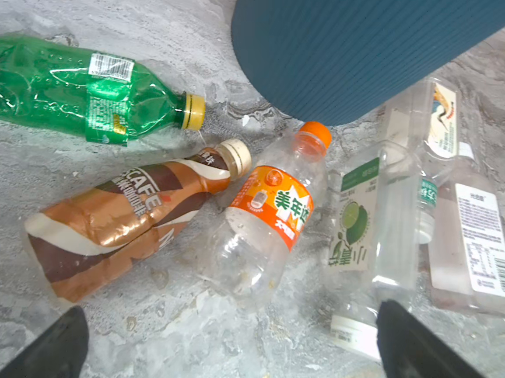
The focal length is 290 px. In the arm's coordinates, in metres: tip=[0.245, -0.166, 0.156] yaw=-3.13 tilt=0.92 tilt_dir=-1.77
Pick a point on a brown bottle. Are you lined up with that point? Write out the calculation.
Brown bottle: at (105, 228)
Going straight down, the gripper lands at: (177, 309)
Error right in the picture ≈ -0.052 m
Error up in the picture ≈ 0.042 m
Picture right, in the arm's axes = (cos(yaw), sin(yaw)) = (cos(-3.13), sin(-3.13)) = (-1.000, -0.012)
Picture up, in the arm's axes = (-sin(yaw), cos(yaw)) = (0.012, -1.000)
Move = error right × picture right + error up × picture up = -0.052 × (-1.000, -0.012) + 0.042 × (0.012, -1.000) = (0.053, -0.041) m
New position = tip + move = (0.245, -0.166) + (0.053, -0.041) = (0.298, -0.207) m
Length of the move = √(0.053² + (-0.041)²) = 0.067 m
Lined up (within 0.02 m)? 0.067 ≥ 0.02, so no
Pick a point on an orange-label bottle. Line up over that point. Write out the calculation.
Orange-label bottle: at (274, 195)
Going straight down, the gripper lands at: (177, 309)
Error right in the picture ≈ 0.057 m
Error up in the picture ≈ 0.068 m
Picture right, in the arm's axes = (cos(yaw), sin(yaw)) = (cos(-3.13), sin(-3.13)) = (-1.000, -0.012)
Picture up, in the arm's axes = (-sin(yaw), cos(yaw)) = (0.012, -1.000)
Move = error right × picture right + error up × picture up = 0.057 × (-1.000, -0.012) + 0.068 × (0.012, -1.000) = (-0.056, -0.069) m
New position = tip + move = (0.245, -0.166) + (-0.056, -0.069) = (0.189, -0.235) m
Length of the move = √((-0.056)² + (-0.069)²) = 0.089 m
Lined up already (within 0.02 m)? 0.089 ≥ 0.02, so no
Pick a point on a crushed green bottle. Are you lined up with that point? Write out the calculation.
Crushed green bottle: at (81, 92)
Going straight down, the gripper lands at: (177, 309)
Error right in the picture ≈ -0.086 m
Error up in the picture ≈ 0.139 m
Picture right, in the arm's axes = (cos(yaw), sin(yaw)) = (cos(-3.13), sin(-3.13)) = (-1.000, -0.012)
Picture up, in the arm's axes = (-sin(yaw), cos(yaw)) = (0.012, -1.000)
Move = error right × picture right + error up × picture up = -0.086 × (-1.000, -0.012) + 0.139 × (0.012, -1.000) = (0.088, -0.138) m
New position = tip + move = (0.245, -0.166) + (0.088, -0.138) = (0.333, -0.304) m
Length of the move = √(0.088² + (-0.138)²) = 0.164 m
Lined up (within 0.02 m)? 0.164 ≥ 0.02, so no
